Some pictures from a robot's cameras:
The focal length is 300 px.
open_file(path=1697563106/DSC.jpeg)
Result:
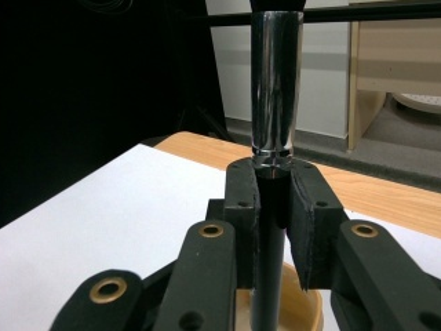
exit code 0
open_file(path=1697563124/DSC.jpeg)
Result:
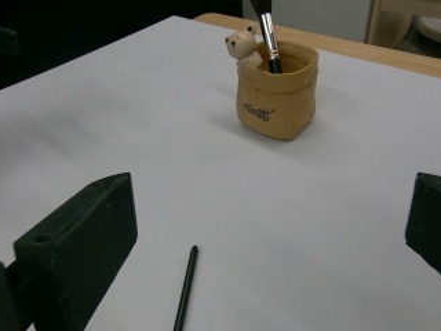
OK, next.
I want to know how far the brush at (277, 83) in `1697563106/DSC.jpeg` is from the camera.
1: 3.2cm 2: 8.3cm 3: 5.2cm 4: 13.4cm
2
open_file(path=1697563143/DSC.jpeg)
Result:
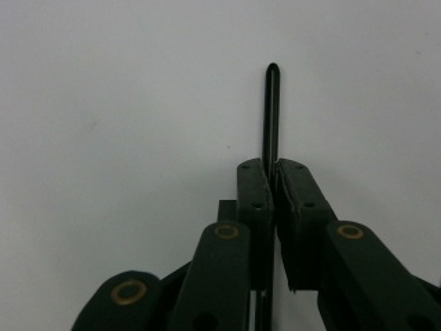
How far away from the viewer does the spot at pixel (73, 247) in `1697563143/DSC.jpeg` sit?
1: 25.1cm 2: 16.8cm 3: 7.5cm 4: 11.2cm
4
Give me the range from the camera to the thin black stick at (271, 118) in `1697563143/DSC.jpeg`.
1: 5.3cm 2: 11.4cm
2
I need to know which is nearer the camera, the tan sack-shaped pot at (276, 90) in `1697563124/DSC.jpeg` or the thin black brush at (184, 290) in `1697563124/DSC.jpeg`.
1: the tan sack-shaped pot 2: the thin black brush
2
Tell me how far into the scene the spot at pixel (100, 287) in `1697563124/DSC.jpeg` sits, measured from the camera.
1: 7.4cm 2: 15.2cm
1
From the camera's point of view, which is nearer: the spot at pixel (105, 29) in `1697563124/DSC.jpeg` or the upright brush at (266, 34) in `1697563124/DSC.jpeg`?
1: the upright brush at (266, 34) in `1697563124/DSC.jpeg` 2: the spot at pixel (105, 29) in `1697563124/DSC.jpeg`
1
